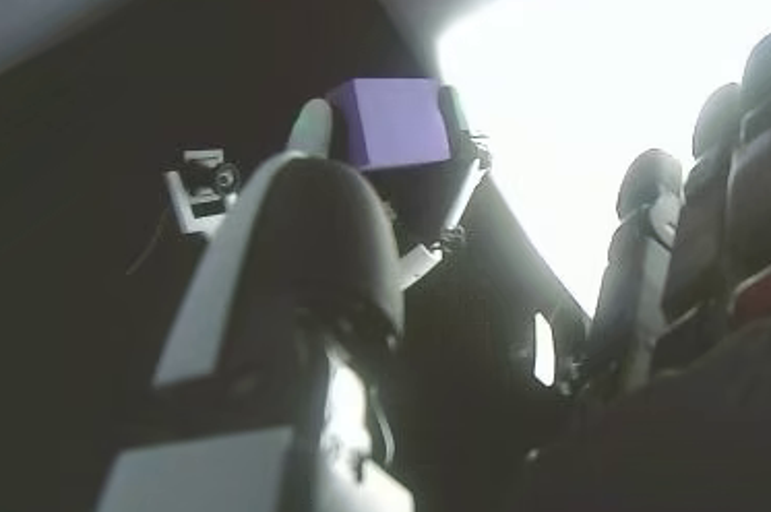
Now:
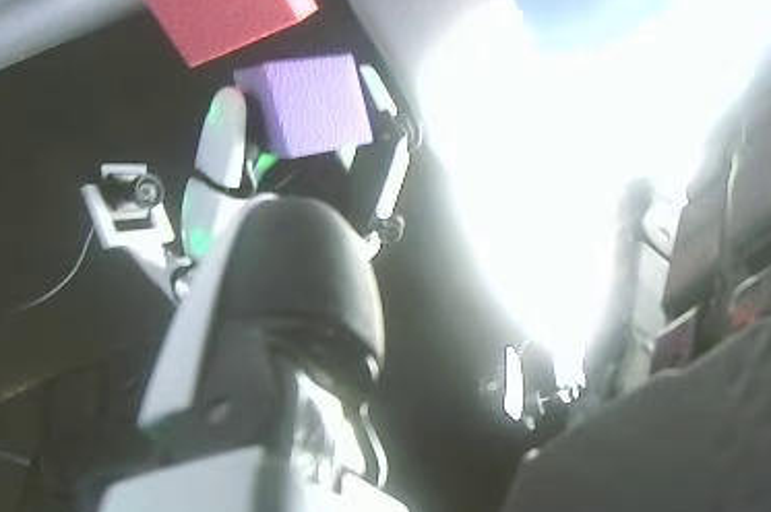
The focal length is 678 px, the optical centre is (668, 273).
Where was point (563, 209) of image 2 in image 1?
[583, 169]
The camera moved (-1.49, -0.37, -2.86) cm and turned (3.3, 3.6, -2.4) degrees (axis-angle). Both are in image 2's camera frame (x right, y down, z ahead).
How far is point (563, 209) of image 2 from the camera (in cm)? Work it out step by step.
Match in image 1: (583, 169)
Lens distortion: small
Without the rotation = (583, 169) rotated by (-3.3, -3.6, 2.4) degrees = (544, 203)
Shift in x = 544 - 563 = -19 px
Pixels from centre = 544 - 668 = -124 px
Depth = (focal length × move right - pixels from centre × move ahead) / shift = (678 × (-1.49) - (-124) × (-2.86)) / (-19) = (-1010.22 - 354.64) / (-19) = -1364.86 / (-19) = 71.8 cm
